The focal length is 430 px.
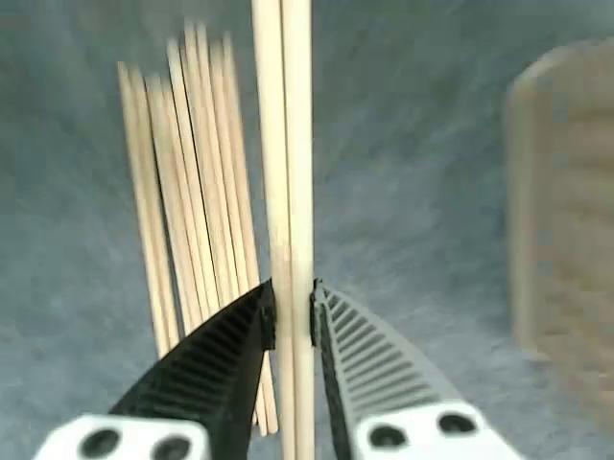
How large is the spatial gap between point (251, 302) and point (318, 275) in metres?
0.109

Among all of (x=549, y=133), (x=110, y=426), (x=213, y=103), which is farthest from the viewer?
(x=213, y=103)

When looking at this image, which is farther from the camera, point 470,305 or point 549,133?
point 470,305

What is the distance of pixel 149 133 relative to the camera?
21.9 centimetres

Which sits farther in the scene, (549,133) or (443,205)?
(443,205)

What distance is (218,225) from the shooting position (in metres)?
0.224

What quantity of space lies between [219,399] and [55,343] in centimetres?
20.8

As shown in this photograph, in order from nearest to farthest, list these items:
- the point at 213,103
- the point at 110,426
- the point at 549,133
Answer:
1. the point at 110,426
2. the point at 549,133
3. the point at 213,103

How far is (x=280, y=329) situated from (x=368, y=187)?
0.353 feet

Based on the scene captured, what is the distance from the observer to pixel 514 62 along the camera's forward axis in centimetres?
19.7

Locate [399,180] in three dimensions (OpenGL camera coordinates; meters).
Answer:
(0.046, 0.024, -0.213)

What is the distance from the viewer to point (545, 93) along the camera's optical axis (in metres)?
0.187

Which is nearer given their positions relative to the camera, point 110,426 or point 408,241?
point 110,426

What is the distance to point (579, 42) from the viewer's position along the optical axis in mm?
192

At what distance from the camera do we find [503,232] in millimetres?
214

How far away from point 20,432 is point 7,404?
0.019 metres

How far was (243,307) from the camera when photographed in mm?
117

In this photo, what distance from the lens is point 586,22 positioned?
19.0 cm

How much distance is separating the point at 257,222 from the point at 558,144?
5.47 inches

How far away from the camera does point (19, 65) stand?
0.707 ft

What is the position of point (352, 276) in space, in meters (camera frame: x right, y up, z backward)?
(0.024, -0.024, -0.225)

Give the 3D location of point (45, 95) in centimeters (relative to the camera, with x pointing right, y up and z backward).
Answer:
(-13.1, 6.8, -21.8)

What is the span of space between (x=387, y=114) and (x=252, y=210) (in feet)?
0.266
